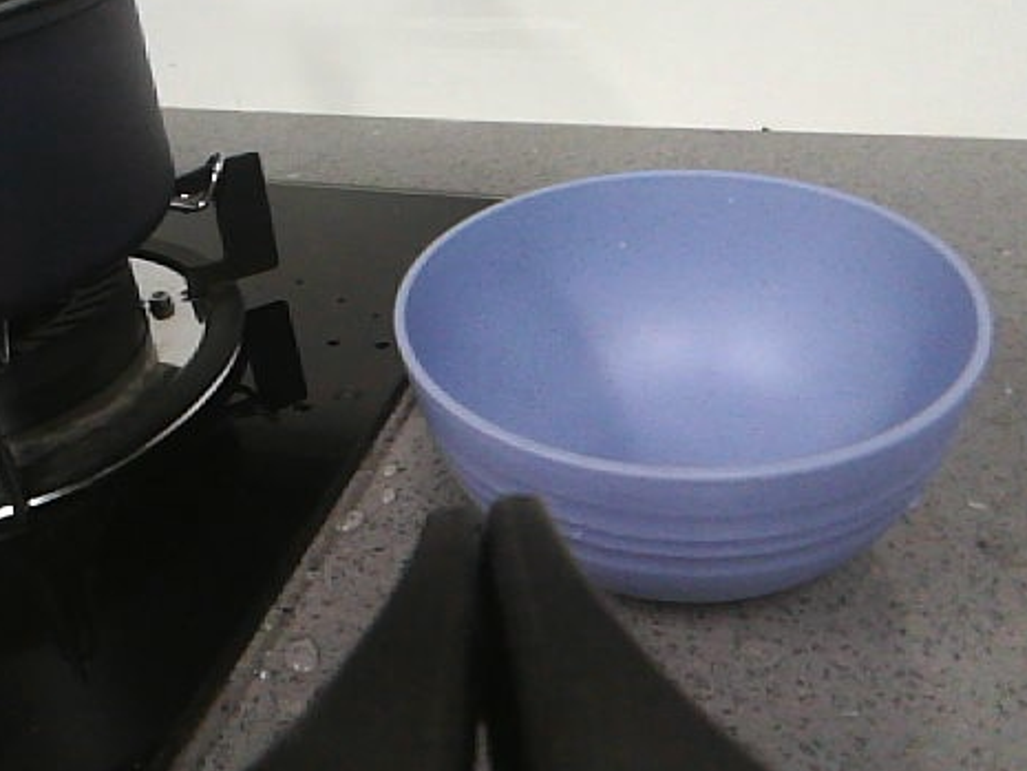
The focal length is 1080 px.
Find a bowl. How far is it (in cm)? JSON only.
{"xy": [725, 365], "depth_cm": 34.0}
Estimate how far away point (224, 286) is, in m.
0.418
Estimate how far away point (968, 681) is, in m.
0.256
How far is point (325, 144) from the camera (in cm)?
57.2
